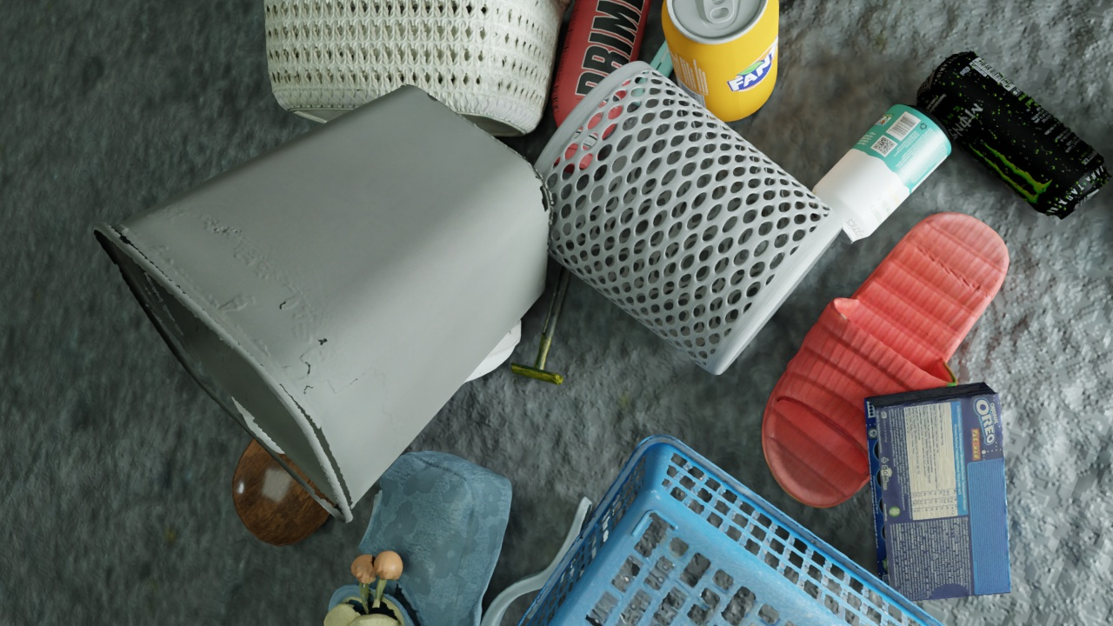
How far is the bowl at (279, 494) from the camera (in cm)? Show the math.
Edge pixels: (241, 454), (318, 529)
True size across the line of sight ≈ 9.5 cm
Size in the image = √((318 - 241)² + (529 - 454)²) = 107 px
Focal length ≈ 800 px
Distance from the camera = focal length × true size / size in the image = 800 × 9.5 / 107 = 71.0 cm
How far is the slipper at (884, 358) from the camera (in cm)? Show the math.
Edge pixels: (990, 226), (774, 479)
True size across the line of sight ≈ 24.2 cm
Size in the image = √((990 - 774)² + (479 - 226)²) = 333 px
Distance from the camera = focal length × true size / size in the image = 800 × 24.2 / 333 = 58.1 cm
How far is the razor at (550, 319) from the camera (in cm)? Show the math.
Edge pixels: (562, 267), (554, 384)
True size across the line of sight ≈ 9.9 cm
Size in the image = √((562 - 554)² + (384 - 267)²) = 117 px
Distance from the camera = focal length × true size / size in the image = 800 × 9.9 / 117 = 67.7 cm
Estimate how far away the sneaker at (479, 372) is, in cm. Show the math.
Edge pixels: (249, 428), (520, 335)
True size across the line of sight ≈ 24.2 cm
Size in the image = √((520 - 249)² + (428 - 335)²) = 287 px
Distance from the camera = focal length × true size / size in the image = 800 × 24.2 / 287 = 67.5 cm
